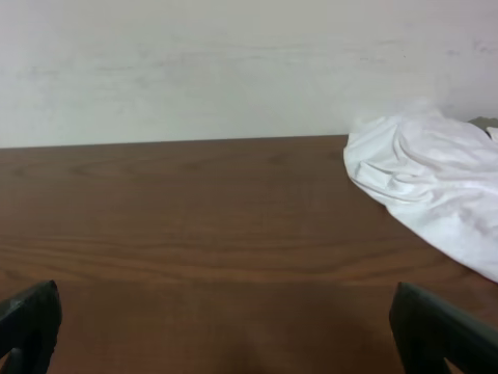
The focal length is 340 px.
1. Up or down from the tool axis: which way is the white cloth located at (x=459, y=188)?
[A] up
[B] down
B
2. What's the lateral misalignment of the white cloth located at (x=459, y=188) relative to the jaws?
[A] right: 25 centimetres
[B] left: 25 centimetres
A
